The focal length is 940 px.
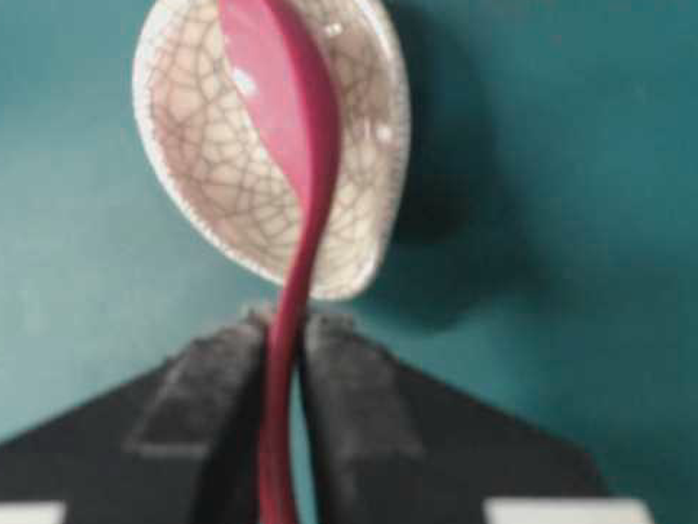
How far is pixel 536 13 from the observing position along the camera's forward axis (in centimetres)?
21.2

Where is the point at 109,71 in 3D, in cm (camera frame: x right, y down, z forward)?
(-6.2, -4.9, 24.3)

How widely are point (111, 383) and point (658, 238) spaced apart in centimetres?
12.7

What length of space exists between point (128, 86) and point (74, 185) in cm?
2.9

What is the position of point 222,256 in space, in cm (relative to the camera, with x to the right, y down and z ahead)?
(-3.0, -0.1, 22.2)

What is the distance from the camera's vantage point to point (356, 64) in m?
0.203

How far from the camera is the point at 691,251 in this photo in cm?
19.1

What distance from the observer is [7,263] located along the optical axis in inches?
9.41

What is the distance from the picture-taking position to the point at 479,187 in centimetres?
20.7

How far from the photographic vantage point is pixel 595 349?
0.630 ft

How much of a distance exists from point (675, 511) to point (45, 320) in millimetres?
151

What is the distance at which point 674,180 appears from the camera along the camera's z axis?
0.641ft

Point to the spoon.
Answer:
(279, 86)

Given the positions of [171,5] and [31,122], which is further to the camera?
[31,122]

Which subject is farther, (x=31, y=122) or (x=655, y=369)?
(x=31, y=122)

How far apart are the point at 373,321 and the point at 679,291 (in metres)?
0.063

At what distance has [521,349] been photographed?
0.196 m
